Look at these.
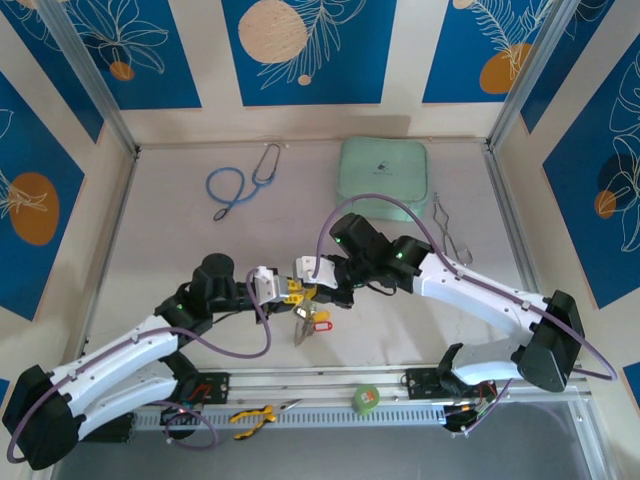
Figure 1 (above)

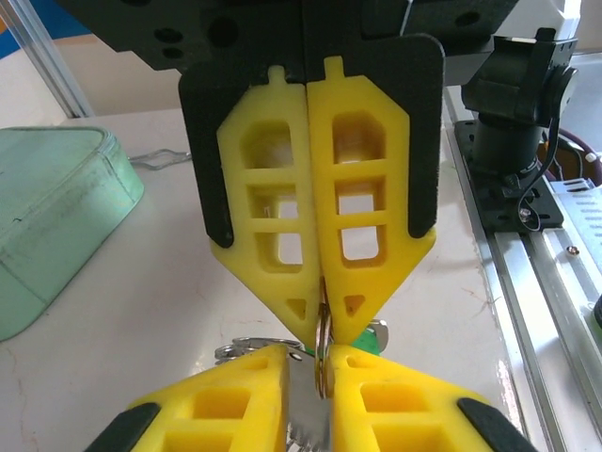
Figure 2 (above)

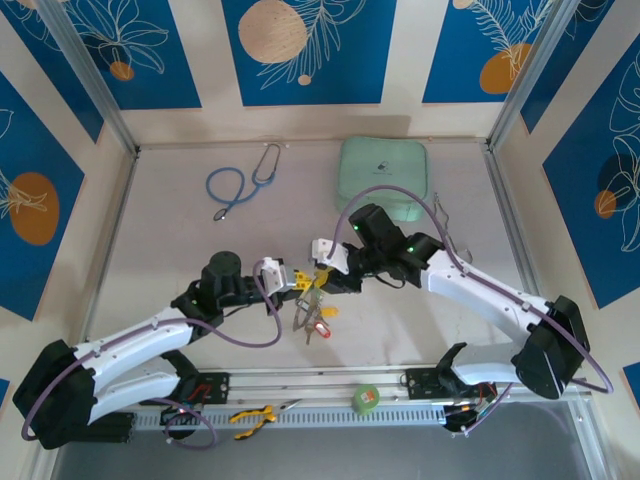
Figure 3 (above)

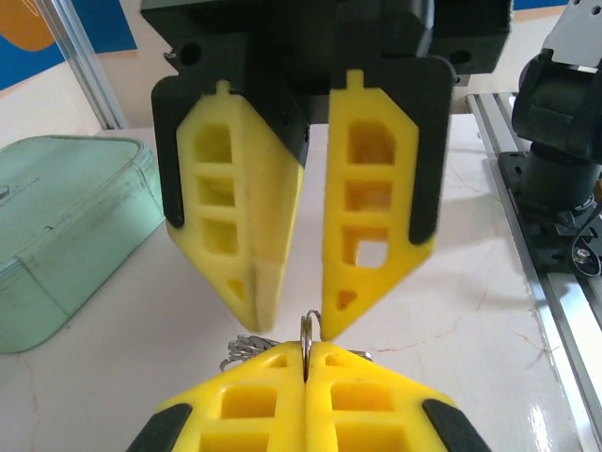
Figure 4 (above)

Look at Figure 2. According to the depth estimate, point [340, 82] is 7.2 cm from the camera.
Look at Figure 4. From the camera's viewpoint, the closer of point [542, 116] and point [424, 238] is point [424, 238].
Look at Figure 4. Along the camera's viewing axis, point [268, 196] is 10.7 cm out.
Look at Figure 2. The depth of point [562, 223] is 34.6 cm.
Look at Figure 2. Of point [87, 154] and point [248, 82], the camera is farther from point [87, 154].
